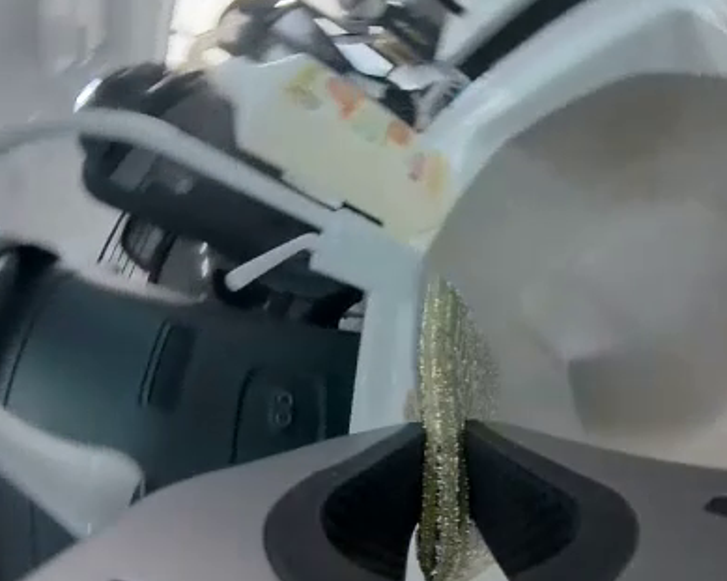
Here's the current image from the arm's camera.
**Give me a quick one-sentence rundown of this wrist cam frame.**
A gripper with dark fingertips holds a shiny gold mesh scrubber next to a large pale, rounded surface, with a blurry dark green item and other clutter to the left.

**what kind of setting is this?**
A cluttered spot, maybe a sink area

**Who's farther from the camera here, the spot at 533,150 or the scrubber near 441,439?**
spot at 533,150

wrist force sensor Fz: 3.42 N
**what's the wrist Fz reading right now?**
Wrist Fz is reading 3.42 N.

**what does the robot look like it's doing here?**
Probably scrubbing or washing up

